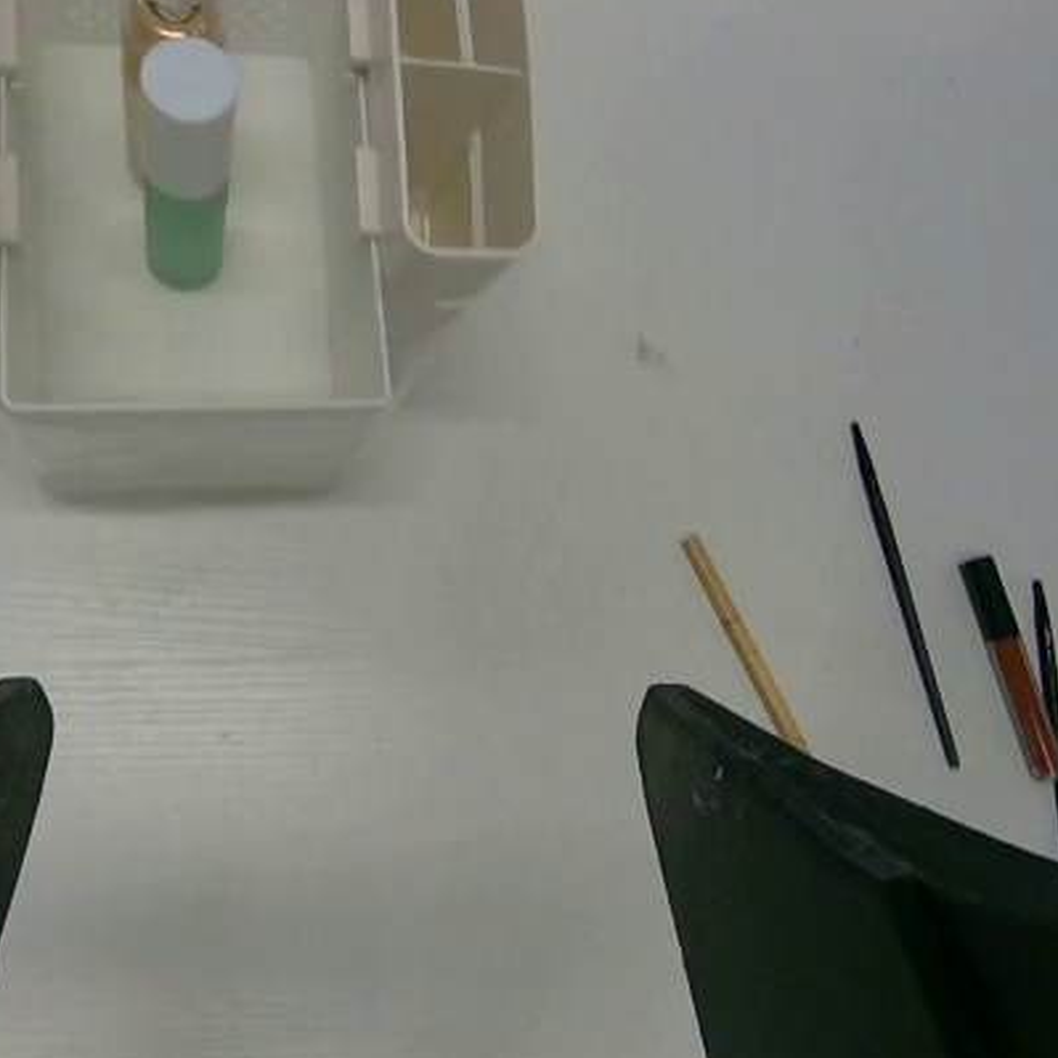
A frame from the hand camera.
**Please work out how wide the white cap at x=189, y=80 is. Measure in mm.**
27 mm

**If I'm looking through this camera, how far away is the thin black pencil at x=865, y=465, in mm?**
471 mm

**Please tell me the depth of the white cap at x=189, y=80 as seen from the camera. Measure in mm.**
315 mm

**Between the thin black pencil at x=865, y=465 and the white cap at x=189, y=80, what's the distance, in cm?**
33.6 cm

